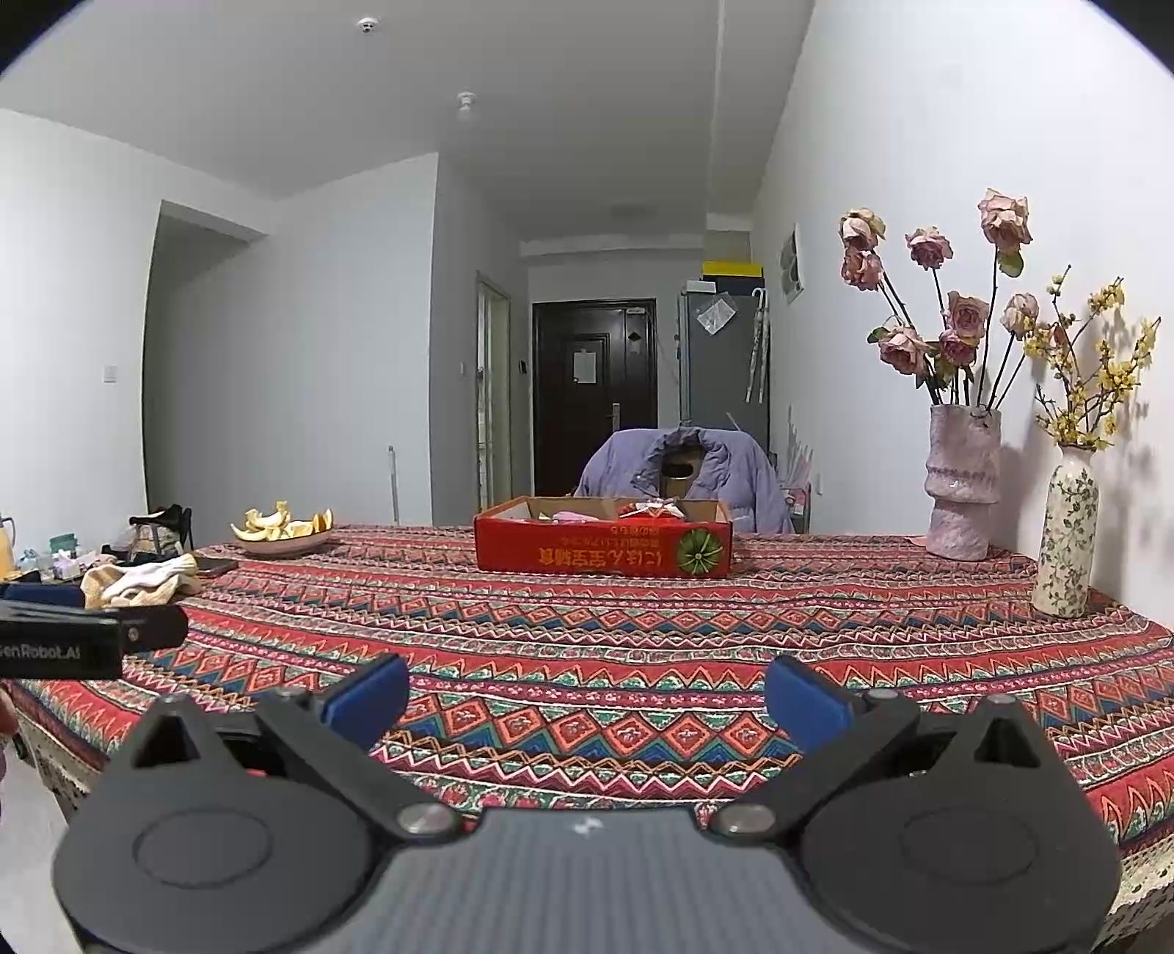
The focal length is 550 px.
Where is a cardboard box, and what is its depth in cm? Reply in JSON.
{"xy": [690, 548], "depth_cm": 64.6}
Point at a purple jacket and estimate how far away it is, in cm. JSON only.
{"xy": [735, 475], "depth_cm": 145.9}
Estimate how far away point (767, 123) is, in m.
2.141
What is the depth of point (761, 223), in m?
2.983
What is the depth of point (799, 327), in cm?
226.6
